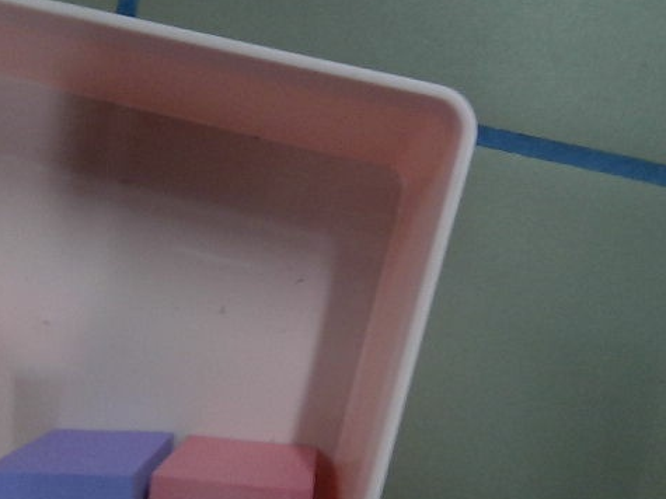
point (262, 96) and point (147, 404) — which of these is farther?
point (147, 404)

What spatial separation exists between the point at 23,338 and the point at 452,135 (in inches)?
8.90

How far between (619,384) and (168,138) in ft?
0.798

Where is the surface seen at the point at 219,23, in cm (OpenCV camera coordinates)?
(-5.5, -11.0, 31.5)

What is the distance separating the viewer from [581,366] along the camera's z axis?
308 millimetres

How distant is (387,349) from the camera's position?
0.240 m

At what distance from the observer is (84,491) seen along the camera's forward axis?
247 millimetres

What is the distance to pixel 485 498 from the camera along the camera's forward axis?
0.307 metres

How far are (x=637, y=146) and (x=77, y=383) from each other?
0.289 meters

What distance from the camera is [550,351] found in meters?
0.308

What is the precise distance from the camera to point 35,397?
1.012ft

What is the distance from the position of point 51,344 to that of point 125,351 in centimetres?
3.7

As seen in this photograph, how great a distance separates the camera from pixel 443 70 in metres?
0.313

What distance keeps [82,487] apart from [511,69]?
263mm

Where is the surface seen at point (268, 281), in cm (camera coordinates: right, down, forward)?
(-3.1, 1.5, 30.8)

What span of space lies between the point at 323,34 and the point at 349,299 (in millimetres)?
128

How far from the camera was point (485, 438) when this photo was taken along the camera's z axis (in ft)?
1.008

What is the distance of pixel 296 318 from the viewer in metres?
0.308

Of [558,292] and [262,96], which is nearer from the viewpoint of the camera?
[262,96]

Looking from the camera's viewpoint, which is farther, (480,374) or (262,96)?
(480,374)

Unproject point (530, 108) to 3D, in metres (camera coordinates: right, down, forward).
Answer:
(0.093, -0.067, 0.312)
